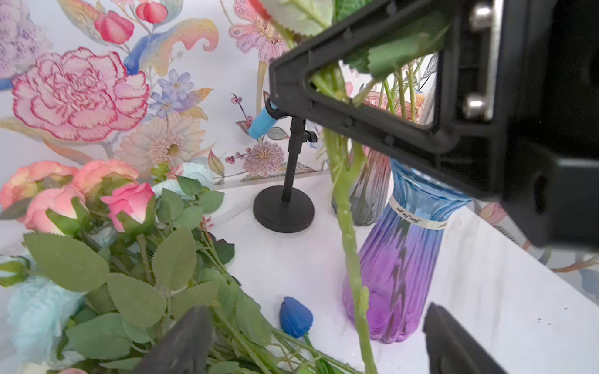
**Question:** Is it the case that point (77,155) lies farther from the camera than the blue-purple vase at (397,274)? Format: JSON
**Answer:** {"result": true}

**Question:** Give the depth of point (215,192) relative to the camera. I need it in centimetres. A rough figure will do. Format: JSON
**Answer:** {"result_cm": 47}

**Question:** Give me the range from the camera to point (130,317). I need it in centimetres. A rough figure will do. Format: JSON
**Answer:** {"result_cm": 27}

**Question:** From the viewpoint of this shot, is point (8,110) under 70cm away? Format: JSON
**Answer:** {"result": true}

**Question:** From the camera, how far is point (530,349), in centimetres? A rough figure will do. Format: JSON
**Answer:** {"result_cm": 40}

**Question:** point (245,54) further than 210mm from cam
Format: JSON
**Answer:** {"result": true}

